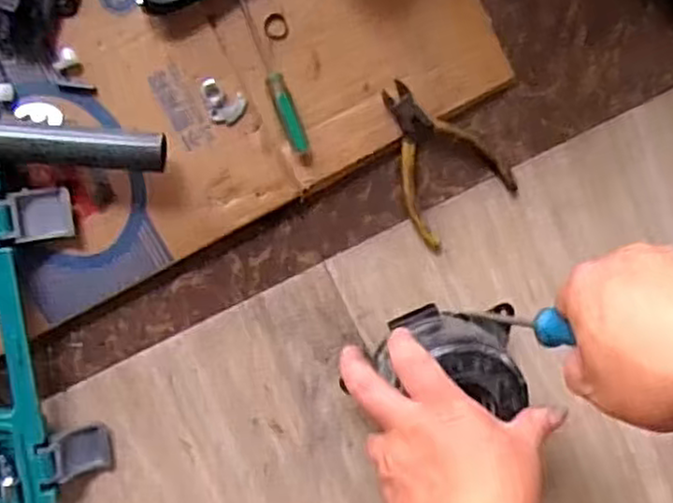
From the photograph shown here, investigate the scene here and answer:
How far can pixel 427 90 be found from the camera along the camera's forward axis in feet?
1.681

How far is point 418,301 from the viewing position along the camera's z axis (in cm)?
54.4

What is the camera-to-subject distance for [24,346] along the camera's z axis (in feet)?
1.600

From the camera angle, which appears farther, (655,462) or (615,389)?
(655,462)

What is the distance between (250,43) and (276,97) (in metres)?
0.041

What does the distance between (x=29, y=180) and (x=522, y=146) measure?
34.6 centimetres

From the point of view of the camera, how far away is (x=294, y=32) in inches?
19.65

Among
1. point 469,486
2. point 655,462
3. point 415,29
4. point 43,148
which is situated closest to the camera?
point 469,486

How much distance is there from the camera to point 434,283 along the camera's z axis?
544 mm

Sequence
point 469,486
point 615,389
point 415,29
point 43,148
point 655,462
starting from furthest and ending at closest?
1. point 655,462
2. point 415,29
3. point 43,148
4. point 469,486
5. point 615,389

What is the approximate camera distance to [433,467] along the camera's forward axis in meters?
0.430

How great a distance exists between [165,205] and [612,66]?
33.5 centimetres

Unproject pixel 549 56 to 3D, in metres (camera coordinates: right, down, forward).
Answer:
(0.154, -0.141, 0.537)

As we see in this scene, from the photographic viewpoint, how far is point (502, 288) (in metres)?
0.551

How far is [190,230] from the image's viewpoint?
20.15 inches

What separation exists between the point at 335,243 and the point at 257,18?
164mm

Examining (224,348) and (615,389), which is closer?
(615,389)

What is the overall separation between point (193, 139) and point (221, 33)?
7.3cm

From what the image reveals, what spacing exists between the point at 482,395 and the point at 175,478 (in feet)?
0.769

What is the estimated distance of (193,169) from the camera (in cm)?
50.5

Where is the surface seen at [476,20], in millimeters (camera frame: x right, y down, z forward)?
(98, -162, 517)

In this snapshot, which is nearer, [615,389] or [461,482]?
[615,389]

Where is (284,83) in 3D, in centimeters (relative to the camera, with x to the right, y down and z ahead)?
(-3.5, -11.3, 49.8)
